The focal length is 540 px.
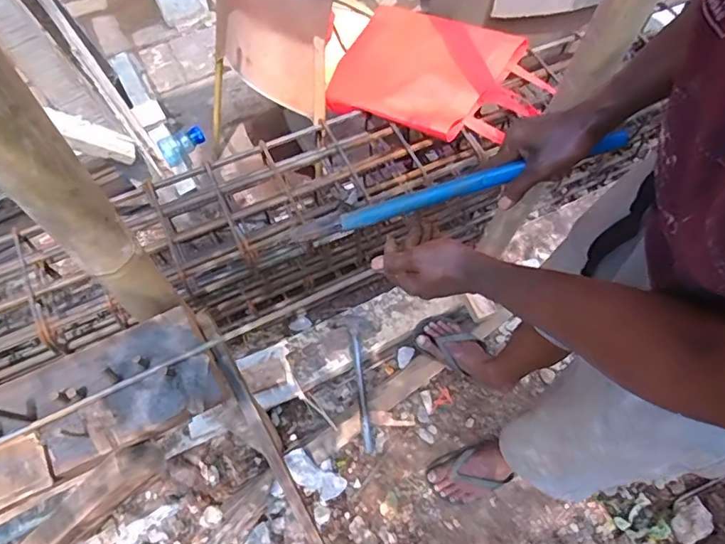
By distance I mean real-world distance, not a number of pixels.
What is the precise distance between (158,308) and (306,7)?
0.617 m

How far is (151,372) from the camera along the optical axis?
0.595 meters

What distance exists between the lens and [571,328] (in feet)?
1.451

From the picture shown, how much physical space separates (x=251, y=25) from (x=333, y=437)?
2.990 feet

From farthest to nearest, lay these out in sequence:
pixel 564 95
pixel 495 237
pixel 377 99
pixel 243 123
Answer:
pixel 243 123 > pixel 495 237 > pixel 377 99 > pixel 564 95

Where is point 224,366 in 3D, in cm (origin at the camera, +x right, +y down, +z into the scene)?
(-17.7, 12.2, 68.7)

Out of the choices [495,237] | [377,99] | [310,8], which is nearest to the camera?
[310,8]

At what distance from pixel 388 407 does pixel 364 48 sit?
818 mm

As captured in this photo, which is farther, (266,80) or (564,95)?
(266,80)

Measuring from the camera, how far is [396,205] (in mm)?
645

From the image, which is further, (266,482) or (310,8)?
(266,482)

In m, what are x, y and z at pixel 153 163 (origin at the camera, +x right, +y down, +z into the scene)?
(-0.452, -0.233, 1.160)

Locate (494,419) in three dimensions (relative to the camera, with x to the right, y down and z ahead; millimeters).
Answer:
(318, 355, 1289)

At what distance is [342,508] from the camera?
1.193 m

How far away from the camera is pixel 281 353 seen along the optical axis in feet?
4.190

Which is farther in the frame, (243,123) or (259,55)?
(243,123)

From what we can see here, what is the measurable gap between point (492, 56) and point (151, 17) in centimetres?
124.8

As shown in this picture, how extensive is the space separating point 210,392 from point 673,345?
18.34 inches

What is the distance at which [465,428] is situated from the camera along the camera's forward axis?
127.5 cm

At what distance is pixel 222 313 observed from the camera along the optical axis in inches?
44.65

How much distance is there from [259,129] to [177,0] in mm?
487

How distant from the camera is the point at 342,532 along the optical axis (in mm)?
1158

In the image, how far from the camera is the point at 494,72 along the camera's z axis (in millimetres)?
1141
